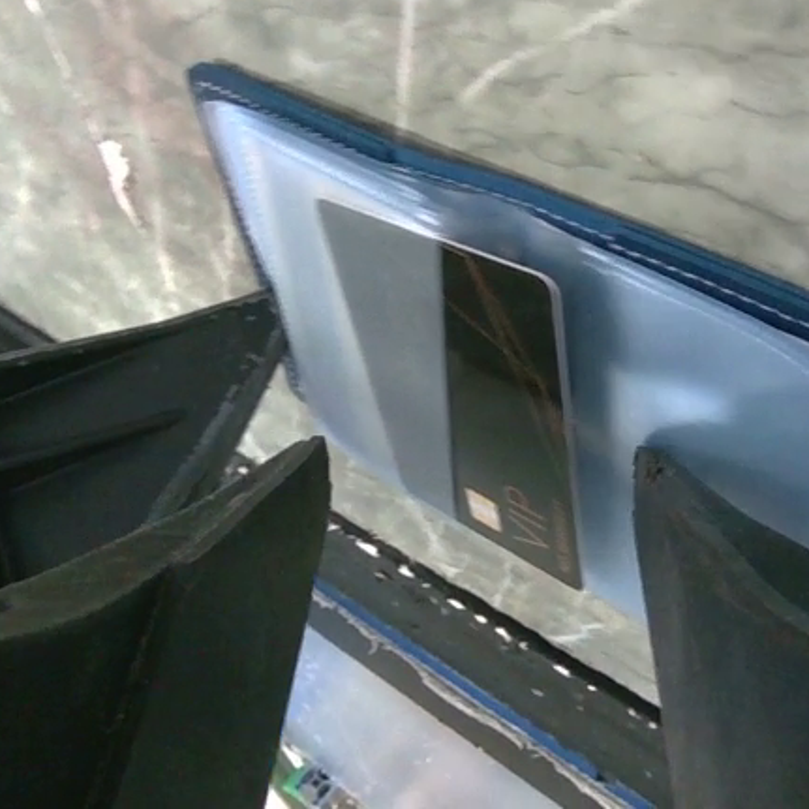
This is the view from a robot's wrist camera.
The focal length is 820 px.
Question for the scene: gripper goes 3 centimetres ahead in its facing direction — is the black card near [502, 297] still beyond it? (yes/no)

No.

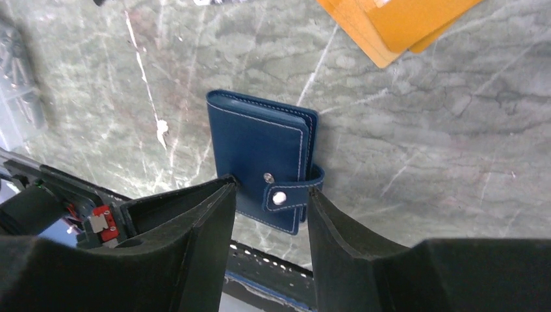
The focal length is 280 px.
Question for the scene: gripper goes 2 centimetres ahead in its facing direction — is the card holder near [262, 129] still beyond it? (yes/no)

Yes.

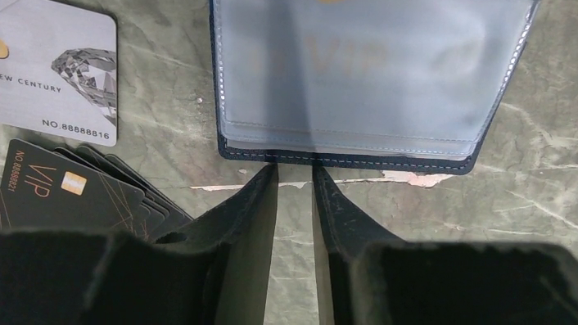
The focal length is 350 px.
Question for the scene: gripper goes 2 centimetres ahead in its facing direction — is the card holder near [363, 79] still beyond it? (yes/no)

No.

